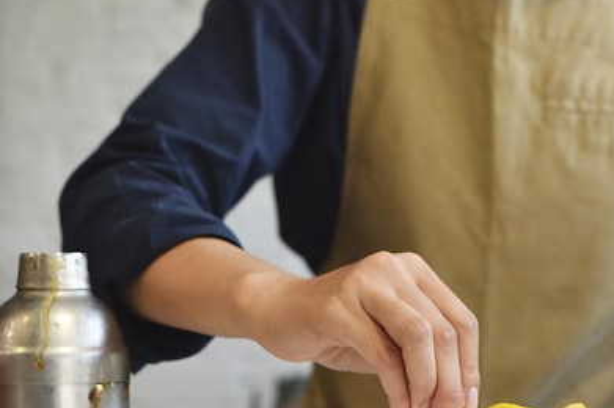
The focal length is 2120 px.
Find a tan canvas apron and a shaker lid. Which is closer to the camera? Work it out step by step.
Tan canvas apron: pixel (515, 195), depth ≈ 163.3 cm
Shaker lid: pixel (54, 270), depth ≈ 119.6 cm
Compare the depths: 119.6 < 163.3
Closer to the camera: shaker lid
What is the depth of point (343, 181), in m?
1.656
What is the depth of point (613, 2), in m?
1.663
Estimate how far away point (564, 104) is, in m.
1.659
